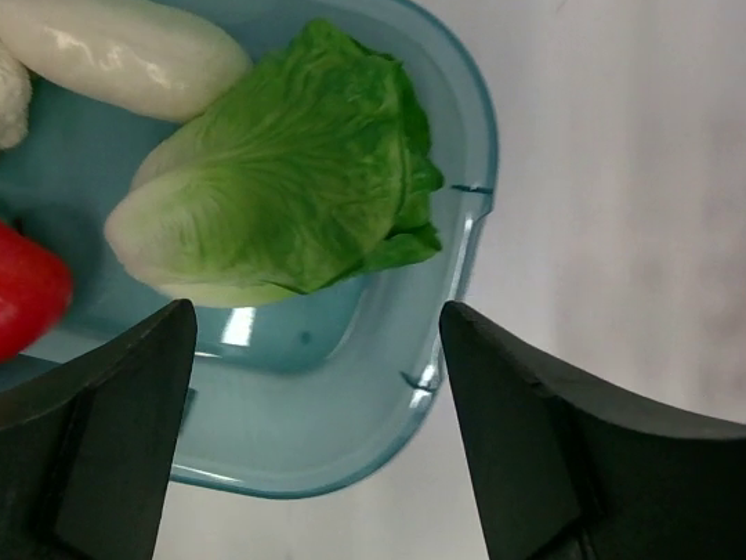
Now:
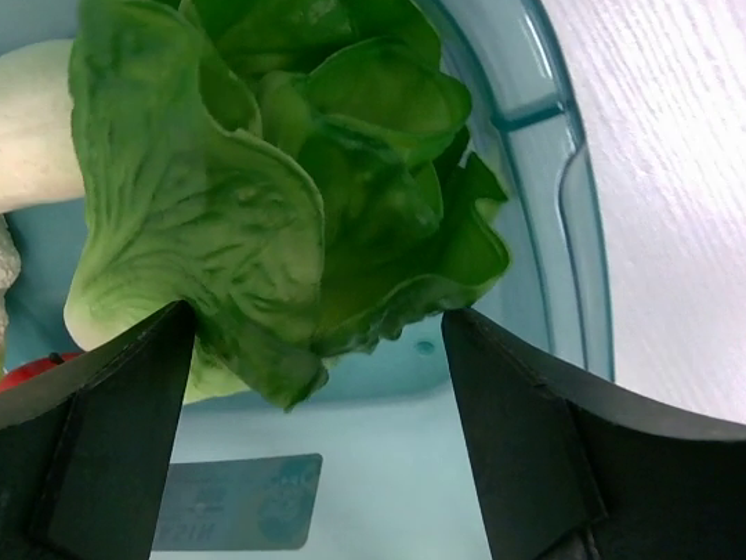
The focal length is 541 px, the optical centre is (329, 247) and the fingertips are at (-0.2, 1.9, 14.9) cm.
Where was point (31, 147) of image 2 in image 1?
[165, 67]
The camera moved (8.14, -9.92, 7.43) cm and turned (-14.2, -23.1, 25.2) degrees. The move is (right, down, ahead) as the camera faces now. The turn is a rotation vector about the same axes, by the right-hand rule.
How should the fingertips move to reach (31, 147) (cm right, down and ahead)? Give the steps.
Same point in image 1: (165, 67)
Lens distortion: small
Without the rotation = (165, 67) rotated by (14.2, 23.1, -25.2) degrees = (284, -30)
Shift in x = 284 - 31 = 253 px
Pixels from centre = 284 - 329 = -45 px
Depth = (focal length * move right - pixels from centre * move ahead) / shift = (541 * 8.14 - (-45) * 7.43) / 253 = (4403.74 - (-334.35)) / 253 = 4738.09 / 253 = 18.7 cm
Right of the camera = (x - centre x) * depth / focal length = (31 - 329) * 18.7 / 541 = -10.3 cm
Down from the camera = (y - centre y) * depth / focal length = (147 - 247) * 18.7 / 541 = -3.5 cm
From the fingertips = (right, down, depth) - fingertips = (-10.3, -3.5, 18.7) - (-0.2, 1.9, 14.9) = (-10.1, -5.4, 3.8) cm
Between the fingers? no
